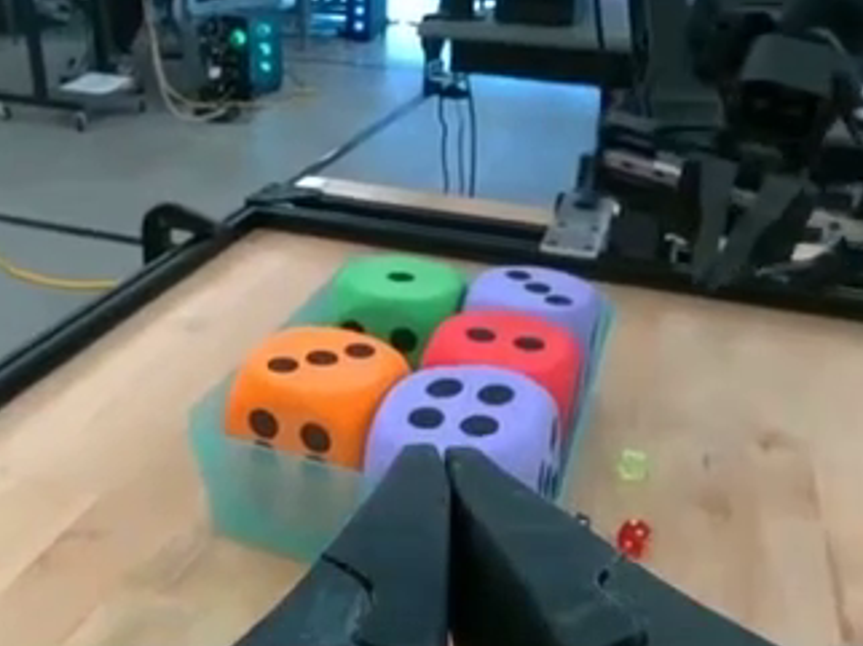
(1) right or left: to end up in the horizontal centre of the frame, which way does the translucent plastic tray located at x=285, y=499 move?
Solution: right
(2) Relative to the red die located at x=489, y=339, tell me if the dice located at x=320, y=371 is right or left in the image.
Solution: left
(3) Is the purple die located at x=481, y=408 to the right of the robot's fingers?
Solution: yes
(4) Relative to the photo, should the translucent plastic tray located at x=285, y=499 be pushed down or up so it arrives at the dice located at x=320, y=371?
Solution: up
(5) Direction in the image for moving the translucent plastic tray located at x=285, y=499 to the red die located at x=489, y=339? Answer up or down.
Solution: up
